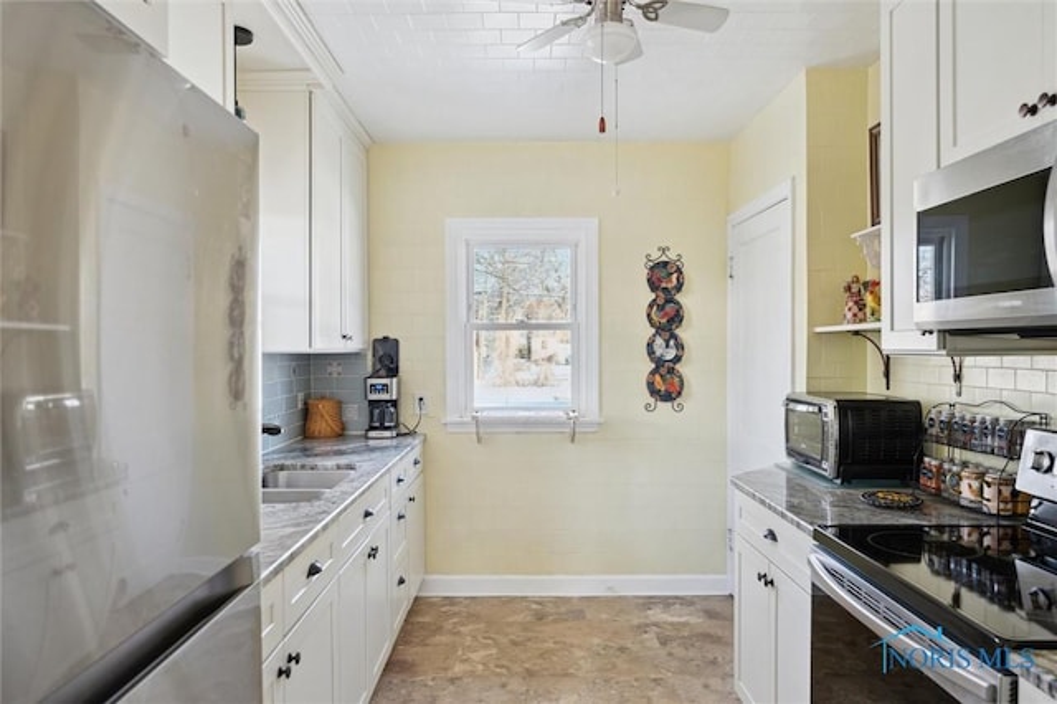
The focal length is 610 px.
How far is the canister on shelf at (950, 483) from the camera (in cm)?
195.3
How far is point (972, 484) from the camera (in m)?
1.854
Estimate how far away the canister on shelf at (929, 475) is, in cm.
205.5
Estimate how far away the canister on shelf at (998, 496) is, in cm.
176.8
